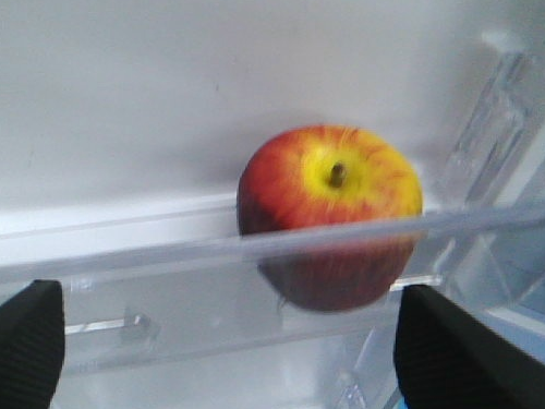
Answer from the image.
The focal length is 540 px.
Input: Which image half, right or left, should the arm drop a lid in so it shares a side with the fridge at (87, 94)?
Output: left
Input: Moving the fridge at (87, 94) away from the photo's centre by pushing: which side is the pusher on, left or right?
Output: right
